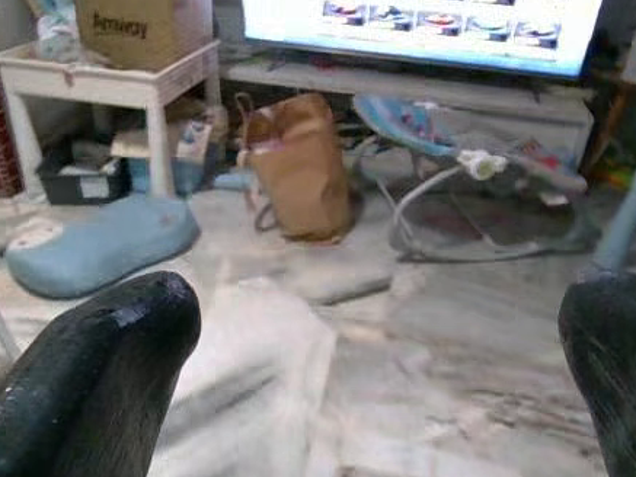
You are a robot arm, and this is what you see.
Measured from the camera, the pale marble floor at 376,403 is 113.9cm away.
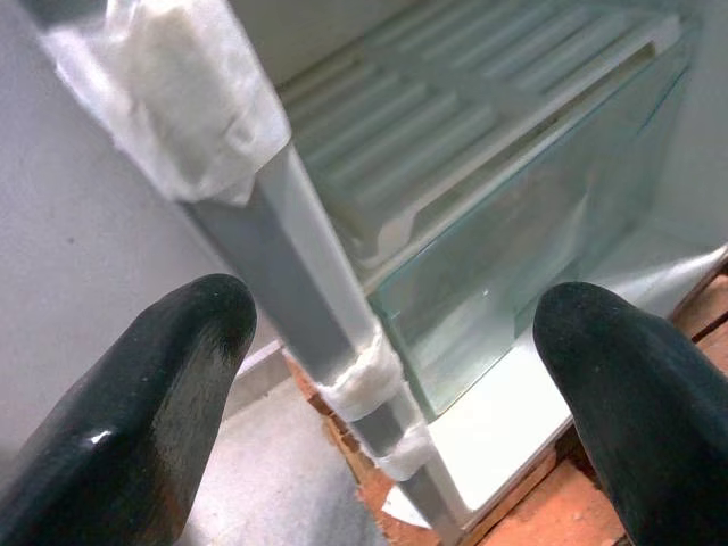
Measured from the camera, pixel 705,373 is 6.3cm away.
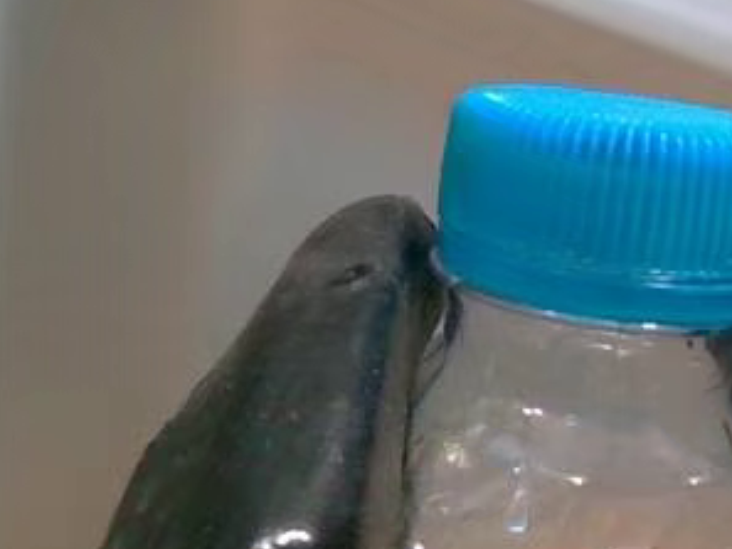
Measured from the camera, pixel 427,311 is 8.6cm away.
